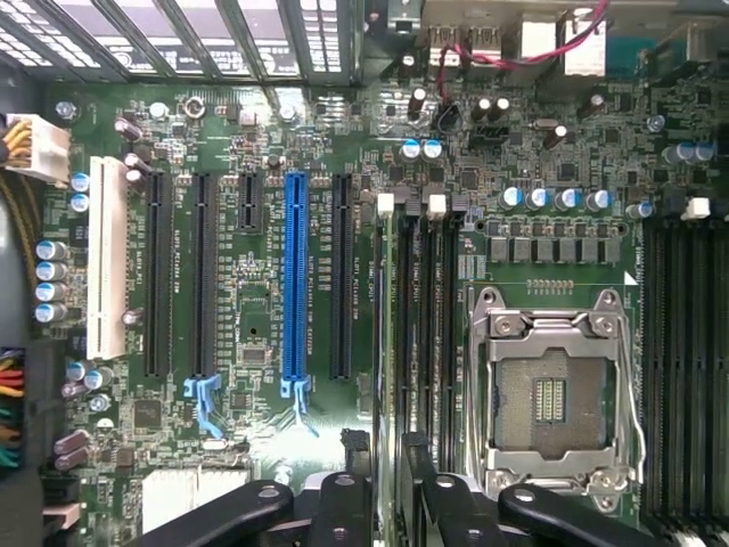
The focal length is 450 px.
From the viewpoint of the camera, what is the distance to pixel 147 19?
156 mm

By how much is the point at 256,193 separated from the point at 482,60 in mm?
112

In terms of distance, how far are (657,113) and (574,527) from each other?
0.204 m

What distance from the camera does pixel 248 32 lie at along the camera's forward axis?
163 millimetres

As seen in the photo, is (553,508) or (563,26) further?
(563,26)

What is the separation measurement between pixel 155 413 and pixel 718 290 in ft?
0.869

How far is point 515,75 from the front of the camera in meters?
0.196

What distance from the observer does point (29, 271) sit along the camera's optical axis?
0.198 metres

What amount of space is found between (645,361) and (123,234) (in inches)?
9.64

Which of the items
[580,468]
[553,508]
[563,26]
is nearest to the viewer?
[553,508]

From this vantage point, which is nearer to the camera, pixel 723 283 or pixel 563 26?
pixel 563 26

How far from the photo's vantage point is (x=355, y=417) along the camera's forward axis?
20.4 centimetres

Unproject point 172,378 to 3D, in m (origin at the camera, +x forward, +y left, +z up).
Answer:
(0.203, 0.087, -0.045)

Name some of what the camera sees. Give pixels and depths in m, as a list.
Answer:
- empty CPU socket [553, 392]: 0.204 m
- ram [390, 341]: 0.203 m

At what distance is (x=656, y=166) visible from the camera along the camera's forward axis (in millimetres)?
209

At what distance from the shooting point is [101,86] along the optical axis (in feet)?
0.664

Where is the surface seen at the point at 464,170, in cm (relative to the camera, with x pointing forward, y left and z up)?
(20.6, -4.6, 5.0)

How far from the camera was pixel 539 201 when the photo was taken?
0.650ft
